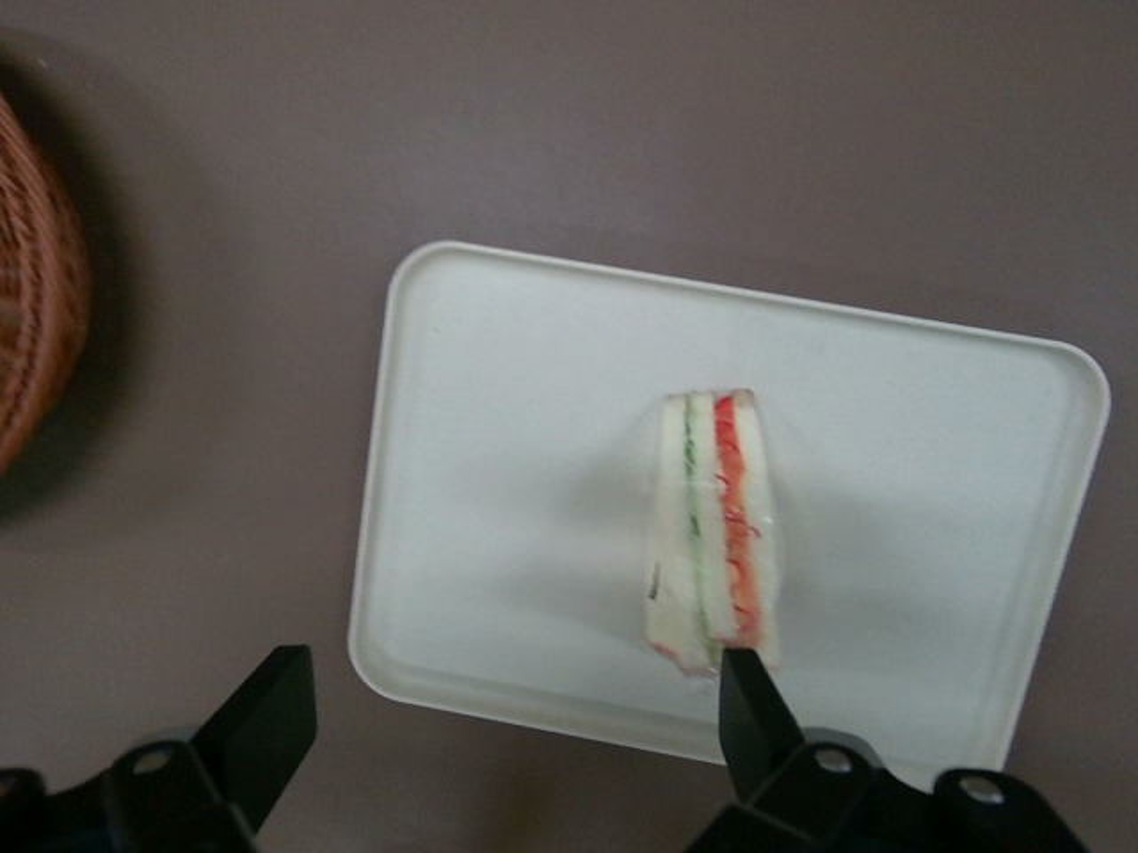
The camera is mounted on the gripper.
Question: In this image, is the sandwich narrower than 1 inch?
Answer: nope

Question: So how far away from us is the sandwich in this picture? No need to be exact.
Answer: 12 inches

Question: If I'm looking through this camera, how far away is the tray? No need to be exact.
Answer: 15 inches

